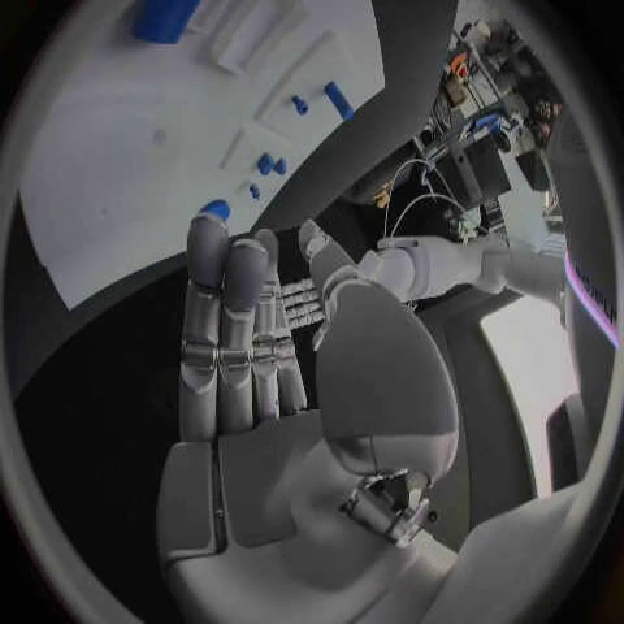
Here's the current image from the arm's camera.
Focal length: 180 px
Measured from the camera, the surface at [345, 217] is 238.5 cm away.
The camera sees the surface at [219, 207] at a depth of 22.7 cm.
In camera coordinates, the surface at [388, 138] has a depth of 37.0 cm.
The surface at [373, 129] and the surface at [345, 217] sit about 226.2 cm from each other.
From the viewpoint of this photo, the surface at [373, 129] is 29.6 cm away.
